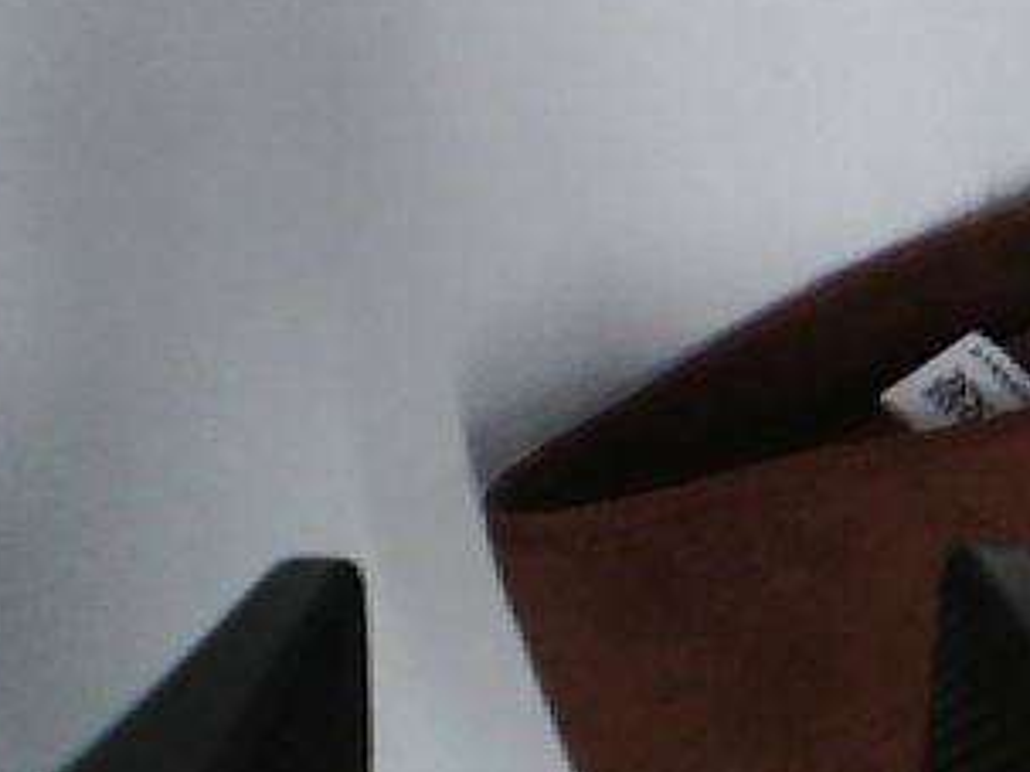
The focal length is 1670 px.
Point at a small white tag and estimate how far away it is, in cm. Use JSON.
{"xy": [950, 386], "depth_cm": 30.7}
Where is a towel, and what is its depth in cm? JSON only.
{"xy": [783, 664], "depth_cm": 25.1}
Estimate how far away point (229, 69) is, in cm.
27.7
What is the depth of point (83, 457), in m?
0.265
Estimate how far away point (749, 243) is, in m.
0.307
